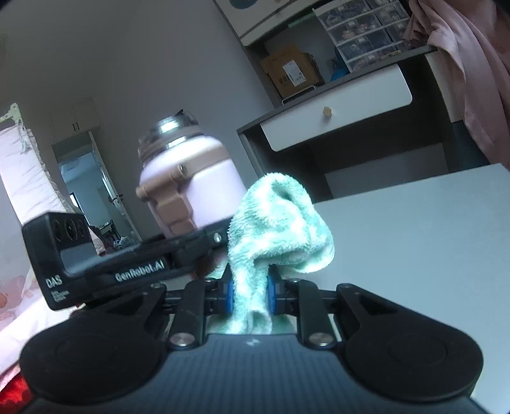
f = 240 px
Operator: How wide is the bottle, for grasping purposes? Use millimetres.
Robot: roughly 75 millimeters
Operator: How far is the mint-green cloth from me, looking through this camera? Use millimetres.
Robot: Somewhere near 118 millimeters.
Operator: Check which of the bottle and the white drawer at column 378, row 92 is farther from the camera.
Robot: the white drawer
